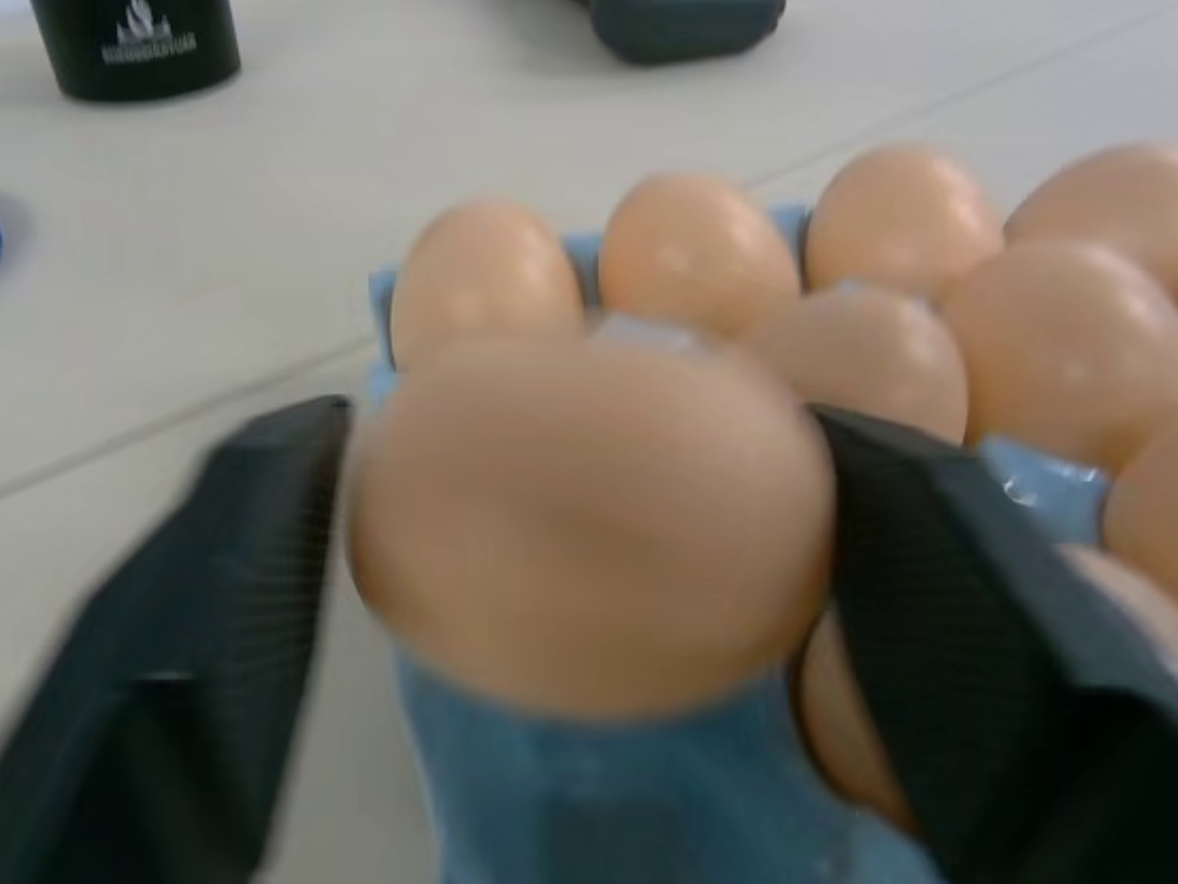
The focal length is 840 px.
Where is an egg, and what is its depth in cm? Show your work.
Pixel: (697, 256)
Edges: (605, 230), (797, 276)
Apparent size = √((797 − 605)² + (276 − 230)²) = 197 px
True size ≈ 3.9 cm
Depth = focal length × true size ÷ apparent size = 840 × 3.9 ÷ 197 = 16.6 cm
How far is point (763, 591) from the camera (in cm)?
7.9
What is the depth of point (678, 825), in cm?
9.5
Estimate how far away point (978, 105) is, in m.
0.352
